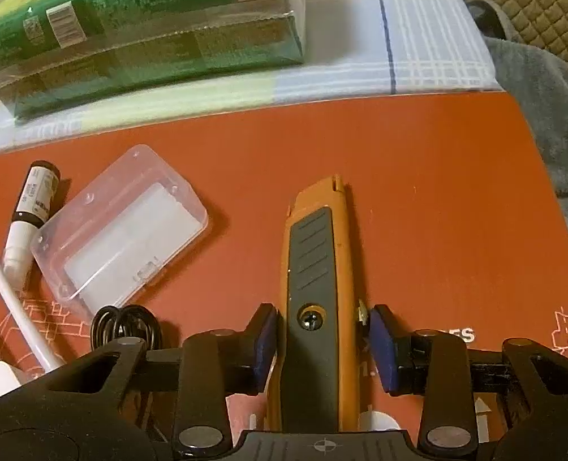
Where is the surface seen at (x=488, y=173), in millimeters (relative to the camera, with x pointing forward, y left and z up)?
(201, -106, 29)

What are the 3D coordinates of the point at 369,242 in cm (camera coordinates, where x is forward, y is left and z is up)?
(19.4, -3.9, -0.6)

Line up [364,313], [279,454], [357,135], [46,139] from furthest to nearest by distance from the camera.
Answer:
1. [46,139]
2. [357,135]
3. [364,313]
4. [279,454]

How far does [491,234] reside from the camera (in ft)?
0.599

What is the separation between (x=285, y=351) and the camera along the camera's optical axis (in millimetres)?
133

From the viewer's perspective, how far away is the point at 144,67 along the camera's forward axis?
0.890 ft

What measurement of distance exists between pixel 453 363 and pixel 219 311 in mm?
129

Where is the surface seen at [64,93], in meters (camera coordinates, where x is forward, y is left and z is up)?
(0.291, 0.176, 0.105)

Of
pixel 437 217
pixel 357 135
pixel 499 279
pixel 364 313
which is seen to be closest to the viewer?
pixel 364 313

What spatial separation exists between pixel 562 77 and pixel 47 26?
560 millimetres

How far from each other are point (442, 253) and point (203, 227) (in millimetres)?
117

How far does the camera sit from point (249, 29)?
0.244 m

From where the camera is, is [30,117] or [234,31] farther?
[30,117]

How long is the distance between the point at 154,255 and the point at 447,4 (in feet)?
0.944

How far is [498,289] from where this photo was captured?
0.168 metres

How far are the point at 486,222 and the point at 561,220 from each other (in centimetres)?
4.1

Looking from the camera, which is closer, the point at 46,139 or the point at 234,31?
the point at 234,31

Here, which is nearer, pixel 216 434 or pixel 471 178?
pixel 216 434

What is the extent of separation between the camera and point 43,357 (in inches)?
6.60

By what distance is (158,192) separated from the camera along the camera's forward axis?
0.236 meters

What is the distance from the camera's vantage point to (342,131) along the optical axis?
23.5cm

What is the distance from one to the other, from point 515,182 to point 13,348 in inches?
11.41

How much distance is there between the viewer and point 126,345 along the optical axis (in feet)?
0.293
